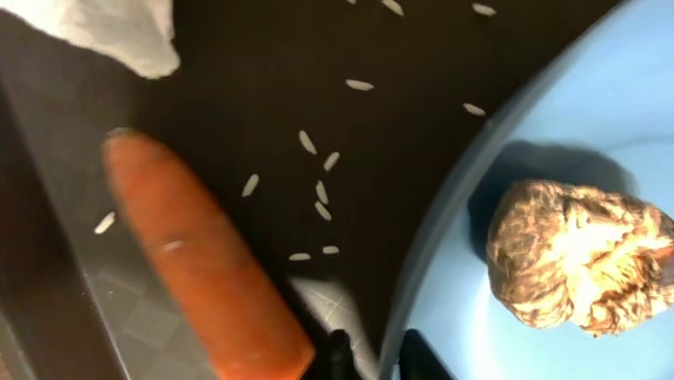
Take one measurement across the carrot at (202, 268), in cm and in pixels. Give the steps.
Physical size ≈ 2.1 cm
Edge pixels: (168, 288), (244, 244)
Size in pixels = √((244 - 168)² + (288 - 244)²) = 88 px
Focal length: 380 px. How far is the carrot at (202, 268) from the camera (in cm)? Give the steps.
Distance from the camera = focal length · physical size / size in pixels = 380 · 2.1 / 88 = 9.1 cm
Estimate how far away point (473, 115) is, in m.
0.110
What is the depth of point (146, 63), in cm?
8.9
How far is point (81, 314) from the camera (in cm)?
10.5
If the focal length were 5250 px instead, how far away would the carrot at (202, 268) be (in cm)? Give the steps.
Distance from the camera = focal length · physical size / size in pixels = 5250 · 2.1 / 88 = 125.3 cm
